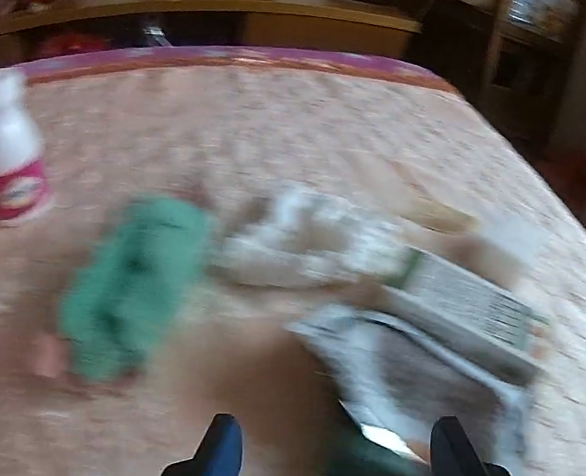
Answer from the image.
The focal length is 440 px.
The distance from the camera to the crumpled white tissue near column 306, row 239 is 27 cm.
The distance from the camera to the crumpled silver wrapper near column 398, row 370 is 18 cm.
The distance from the camera to the printed carton near column 466, row 303 is 23 cm.
The distance from the camera to the green cloth near column 128, row 285 is 20 cm.
The distance from the camera to the white bottle near column 8, row 150 is 24 cm.
The distance from the camera to the dark green packet near column 366, row 469 is 16 cm.
Depth-wise, of the spot at pixel column 27, row 274 and the spot at pixel column 50, row 349, the nearer is the spot at pixel column 50, row 349.
